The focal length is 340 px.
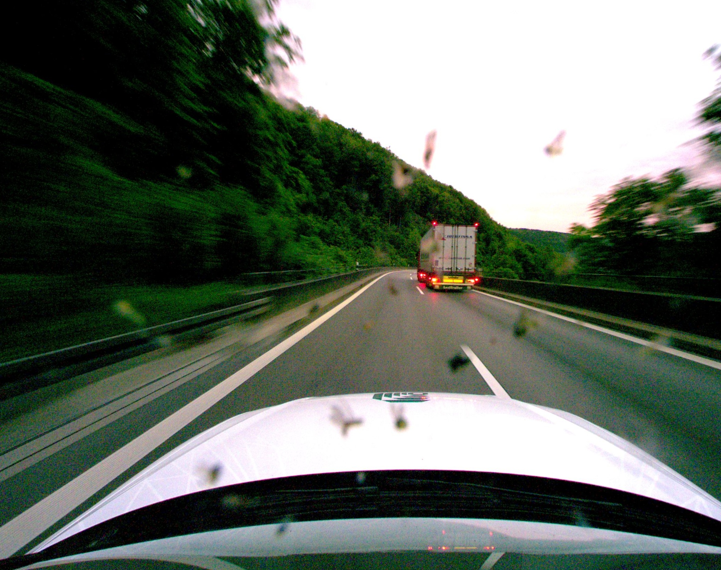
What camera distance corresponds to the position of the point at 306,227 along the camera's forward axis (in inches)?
1874

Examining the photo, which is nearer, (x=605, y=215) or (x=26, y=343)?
(x=26, y=343)

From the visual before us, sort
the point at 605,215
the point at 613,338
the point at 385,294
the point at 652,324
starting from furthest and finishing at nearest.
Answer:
the point at 605,215, the point at 385,294, the point at 652,324, the point at 613,338

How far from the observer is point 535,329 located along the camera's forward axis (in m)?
7.68

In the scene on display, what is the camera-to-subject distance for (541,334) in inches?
282

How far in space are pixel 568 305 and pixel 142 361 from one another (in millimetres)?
11719

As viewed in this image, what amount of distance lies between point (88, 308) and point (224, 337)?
2725 mm

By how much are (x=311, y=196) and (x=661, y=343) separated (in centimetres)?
6636

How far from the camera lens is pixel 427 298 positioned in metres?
15.3

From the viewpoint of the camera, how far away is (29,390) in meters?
3.40

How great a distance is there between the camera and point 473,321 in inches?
358

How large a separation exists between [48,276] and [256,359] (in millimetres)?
4408

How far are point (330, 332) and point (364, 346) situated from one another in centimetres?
151

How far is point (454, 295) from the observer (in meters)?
17.6

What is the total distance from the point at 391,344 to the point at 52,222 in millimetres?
7185

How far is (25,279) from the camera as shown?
635 centimetres

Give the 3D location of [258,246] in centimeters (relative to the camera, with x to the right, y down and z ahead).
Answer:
(-494, -189, 1729)

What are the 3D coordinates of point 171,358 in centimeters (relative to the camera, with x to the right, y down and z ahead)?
(-290, 112, 573)

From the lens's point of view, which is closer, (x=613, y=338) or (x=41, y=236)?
(x=613, y=338)

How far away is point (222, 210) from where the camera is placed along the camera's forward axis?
14.1 meters

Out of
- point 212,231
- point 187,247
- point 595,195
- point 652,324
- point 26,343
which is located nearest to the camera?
point 26,343

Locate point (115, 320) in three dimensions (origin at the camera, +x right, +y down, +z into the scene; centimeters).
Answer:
(-439, 61, 671)

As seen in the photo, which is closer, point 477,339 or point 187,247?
point 477,339
